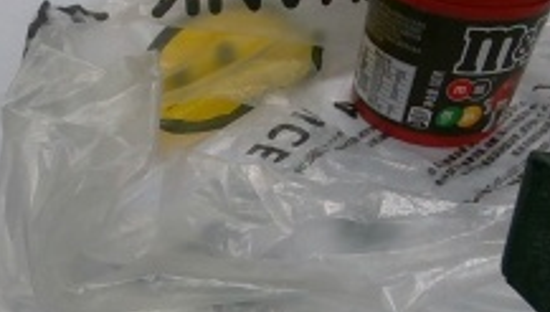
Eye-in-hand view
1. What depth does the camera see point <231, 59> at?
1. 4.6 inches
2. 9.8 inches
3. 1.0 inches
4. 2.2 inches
2.
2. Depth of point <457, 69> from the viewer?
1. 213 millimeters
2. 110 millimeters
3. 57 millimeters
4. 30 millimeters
1.
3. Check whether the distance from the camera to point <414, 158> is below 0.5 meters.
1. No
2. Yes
2.
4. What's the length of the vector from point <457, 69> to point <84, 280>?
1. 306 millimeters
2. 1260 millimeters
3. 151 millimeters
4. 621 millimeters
3.
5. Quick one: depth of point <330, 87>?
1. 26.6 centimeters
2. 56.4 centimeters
1.
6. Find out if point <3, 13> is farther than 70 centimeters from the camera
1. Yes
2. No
2.
